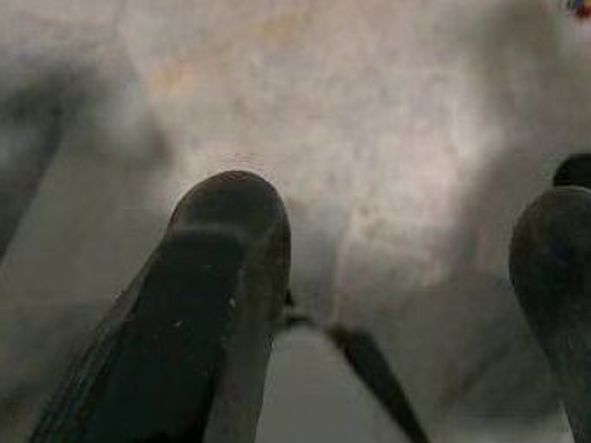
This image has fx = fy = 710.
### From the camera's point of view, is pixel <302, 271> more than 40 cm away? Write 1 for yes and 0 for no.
1

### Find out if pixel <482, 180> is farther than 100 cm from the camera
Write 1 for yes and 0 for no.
0

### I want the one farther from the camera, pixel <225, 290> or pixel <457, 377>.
pixel <457, 377>

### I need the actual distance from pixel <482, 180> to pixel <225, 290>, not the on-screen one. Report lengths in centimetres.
59.6 cm

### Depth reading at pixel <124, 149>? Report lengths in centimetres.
65.0 cm

